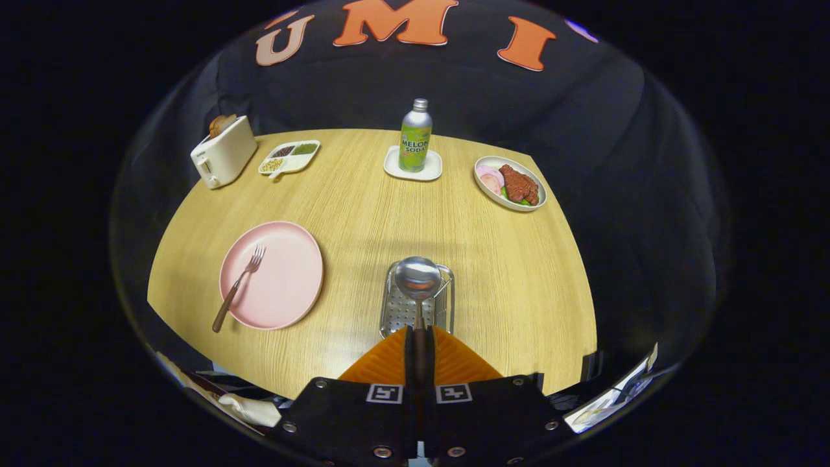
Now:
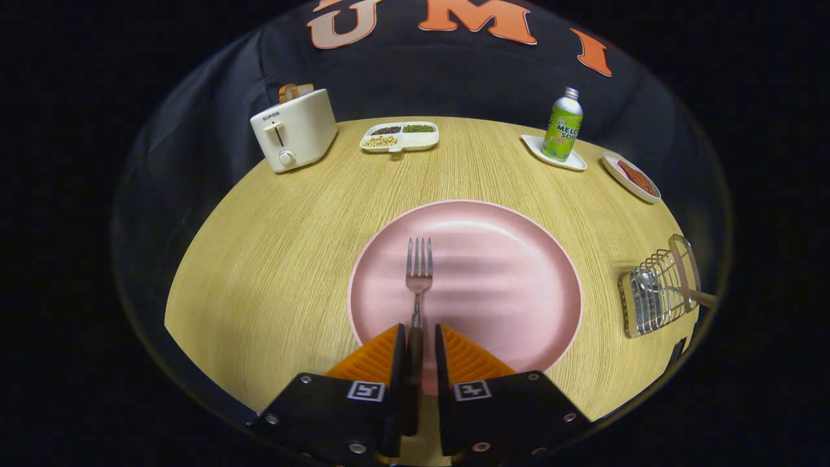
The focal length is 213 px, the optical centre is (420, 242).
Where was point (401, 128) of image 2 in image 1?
[293, 149]
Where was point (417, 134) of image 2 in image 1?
[299, 156]
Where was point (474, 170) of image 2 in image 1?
[318, 189]
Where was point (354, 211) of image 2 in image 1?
[239, 224]
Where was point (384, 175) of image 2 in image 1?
[264, 195]
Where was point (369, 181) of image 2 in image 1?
[253, 201]
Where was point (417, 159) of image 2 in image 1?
[289, 181]
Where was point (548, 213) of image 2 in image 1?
[352, 226]
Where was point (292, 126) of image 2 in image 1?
[214, 160]
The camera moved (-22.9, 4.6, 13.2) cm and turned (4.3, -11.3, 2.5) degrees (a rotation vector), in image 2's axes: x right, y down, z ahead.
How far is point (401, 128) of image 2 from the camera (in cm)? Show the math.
Same point in image 1: (293, 149)
Lens distortion: too large to triangulate
Depth: about 41.9 cm
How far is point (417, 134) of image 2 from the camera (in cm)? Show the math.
Same point in image 1: (299, 156)
Lens distortion: too large to triangulate
Depth: about 38.9 cm
